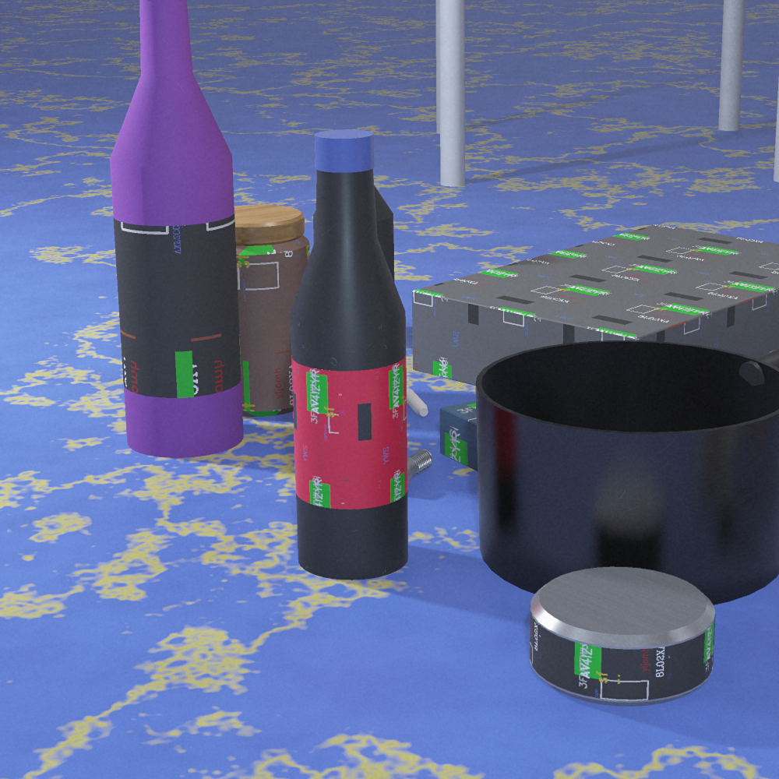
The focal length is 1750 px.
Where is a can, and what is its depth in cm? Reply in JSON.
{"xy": [622, 636], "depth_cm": 77.5}
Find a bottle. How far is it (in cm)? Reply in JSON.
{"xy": [349, 378], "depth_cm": 89.2}
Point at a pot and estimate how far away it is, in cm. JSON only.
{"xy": [630, 479], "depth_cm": 86.0}
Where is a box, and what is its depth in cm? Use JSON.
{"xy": [604, 300], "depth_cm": 124.2}
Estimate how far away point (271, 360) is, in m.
1.178
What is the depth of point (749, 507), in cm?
88.2
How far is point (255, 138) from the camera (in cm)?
234.7
